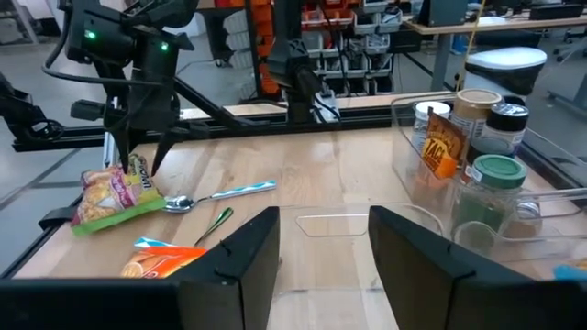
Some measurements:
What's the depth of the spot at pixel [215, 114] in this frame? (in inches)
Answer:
24.1
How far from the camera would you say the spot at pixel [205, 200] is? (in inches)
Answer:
18.2
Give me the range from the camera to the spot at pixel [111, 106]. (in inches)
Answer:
15.4
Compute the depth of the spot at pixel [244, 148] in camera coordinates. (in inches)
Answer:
23.3
